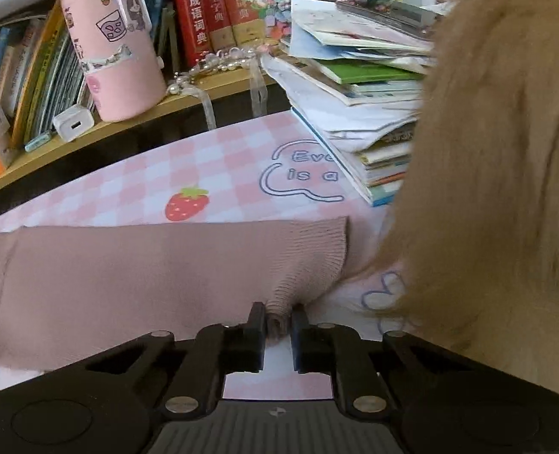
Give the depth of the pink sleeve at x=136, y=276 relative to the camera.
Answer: 20.5 centimeters.
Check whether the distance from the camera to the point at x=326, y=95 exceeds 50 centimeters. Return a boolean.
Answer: False
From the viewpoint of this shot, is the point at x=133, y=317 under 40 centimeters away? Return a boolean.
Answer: True
